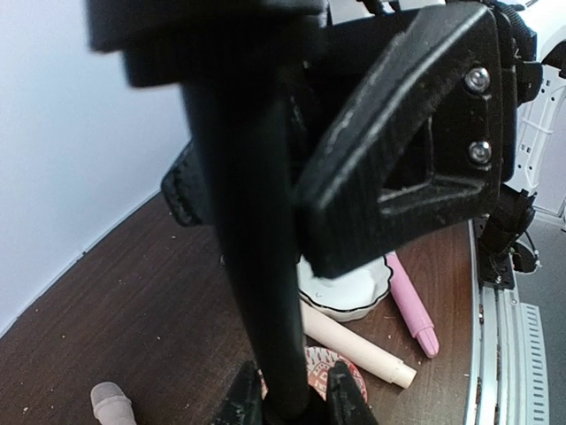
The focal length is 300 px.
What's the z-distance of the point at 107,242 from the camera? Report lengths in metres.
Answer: 0.543m
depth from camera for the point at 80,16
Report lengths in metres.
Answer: 0.388m
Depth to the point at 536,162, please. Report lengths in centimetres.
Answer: 32.7cm
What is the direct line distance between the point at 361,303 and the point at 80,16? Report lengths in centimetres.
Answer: 72.5cm
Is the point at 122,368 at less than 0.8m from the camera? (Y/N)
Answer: Y
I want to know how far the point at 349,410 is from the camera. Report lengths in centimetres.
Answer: 6.1cm
